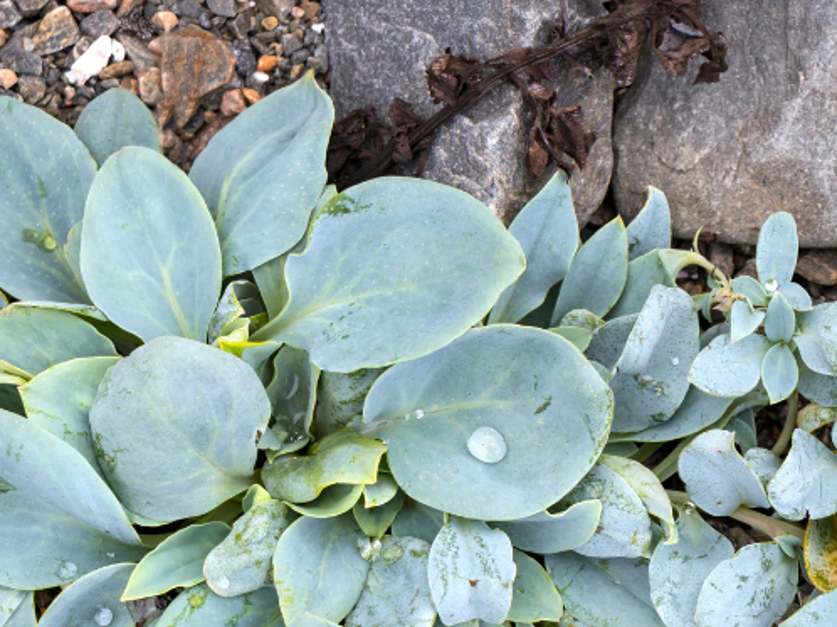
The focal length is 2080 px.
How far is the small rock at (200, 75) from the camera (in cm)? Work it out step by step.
Endpoints: (185, 27), (185, 124)
Actual span ≈ 2.8 cm
Span in the image = 124 − 27 = 97 px
Depth = focal length × actual span / span in the image = 2080 × 2.8 / 97 = 60.0 cm
